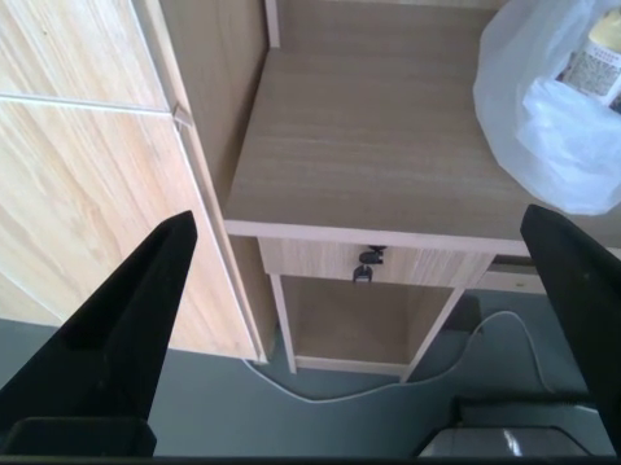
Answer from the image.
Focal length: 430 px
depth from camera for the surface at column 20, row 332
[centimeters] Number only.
120.8
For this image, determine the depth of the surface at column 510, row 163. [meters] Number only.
0.489
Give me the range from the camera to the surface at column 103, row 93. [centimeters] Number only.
41.5
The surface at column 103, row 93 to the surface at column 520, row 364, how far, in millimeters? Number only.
1124
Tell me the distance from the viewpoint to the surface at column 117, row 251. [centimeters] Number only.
67.9
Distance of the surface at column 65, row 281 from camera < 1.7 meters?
yes
